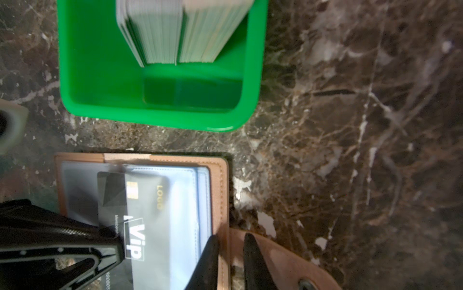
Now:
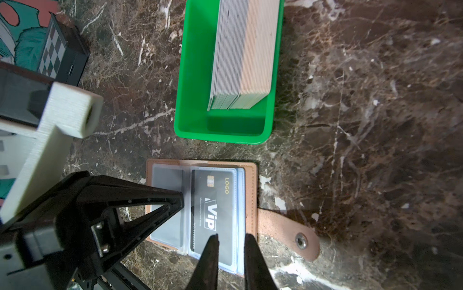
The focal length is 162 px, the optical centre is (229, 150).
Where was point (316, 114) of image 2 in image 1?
[331, 71]
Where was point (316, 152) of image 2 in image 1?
[329, 140]
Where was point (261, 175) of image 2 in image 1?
[236, 177]
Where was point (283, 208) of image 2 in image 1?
[271, 229]
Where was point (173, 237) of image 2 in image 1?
hidden
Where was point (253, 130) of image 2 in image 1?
[221, 102]
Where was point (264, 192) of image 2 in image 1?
[240, 204]
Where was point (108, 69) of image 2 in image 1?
out of view
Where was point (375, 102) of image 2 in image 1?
[446, 46]
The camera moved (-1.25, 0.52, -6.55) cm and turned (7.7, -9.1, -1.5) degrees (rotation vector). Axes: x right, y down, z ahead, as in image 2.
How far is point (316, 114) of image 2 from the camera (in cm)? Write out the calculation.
Same point in image 1: (331, 71)
Lens distortion: small, but non-square pixels can throw off triangulation
Estimated depth ≈ 13.7 cm
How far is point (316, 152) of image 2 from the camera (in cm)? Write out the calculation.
Same point in image 1: (329, 140)
Lens distortion: small
With the camera's turn undone = (329, 140) rotated by (-7.7, 9.1, 1.5) degrees = (369, 165)
Shift in x = 369 - 316 = 53 px
Pixels from centre = 369 - 229 = 140 px
Depth = (focal length × move right - pixels from centre × move ahead) / shift = (162 × (-1.25) - 140 × (-6.55)) / 53 = (-202.5 - (-917)) / 53 = 714.5 / 53 = 13.5 cm
